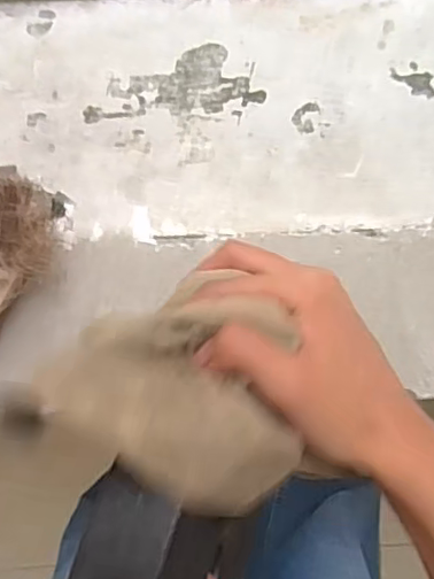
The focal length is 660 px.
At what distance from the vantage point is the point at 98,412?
0.766 ft

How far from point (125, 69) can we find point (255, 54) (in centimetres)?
8.6

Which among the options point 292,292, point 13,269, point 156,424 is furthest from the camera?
point 13,269

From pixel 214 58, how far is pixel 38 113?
0.12m

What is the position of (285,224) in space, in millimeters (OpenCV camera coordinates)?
(45, -43, 434)

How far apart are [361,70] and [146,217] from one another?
0.562 feet

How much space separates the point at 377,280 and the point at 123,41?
0.23 m

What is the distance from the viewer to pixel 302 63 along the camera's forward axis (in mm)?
422

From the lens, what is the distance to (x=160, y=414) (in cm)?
24.4

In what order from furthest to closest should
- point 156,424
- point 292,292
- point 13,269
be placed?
point 13,269 > point 292,292 > point 156,424

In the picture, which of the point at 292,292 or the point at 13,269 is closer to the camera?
the point at 292,292

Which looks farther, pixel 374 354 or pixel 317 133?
pixel 317 133

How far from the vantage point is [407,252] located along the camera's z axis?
435mm

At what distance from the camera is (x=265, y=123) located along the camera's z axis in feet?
1.41

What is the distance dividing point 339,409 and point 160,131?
0.799ft

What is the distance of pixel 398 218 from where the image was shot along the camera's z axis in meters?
0.43

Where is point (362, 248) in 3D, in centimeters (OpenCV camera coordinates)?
(9.6, -2.7, 43.4)

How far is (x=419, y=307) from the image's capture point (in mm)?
441

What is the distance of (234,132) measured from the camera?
430 mm

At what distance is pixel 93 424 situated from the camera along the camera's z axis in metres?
0.23

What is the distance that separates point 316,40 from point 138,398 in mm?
283

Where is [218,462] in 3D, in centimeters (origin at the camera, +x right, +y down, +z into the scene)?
(0.1, 6.2, 24.5)

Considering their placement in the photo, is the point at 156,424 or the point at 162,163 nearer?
the point at 156,424
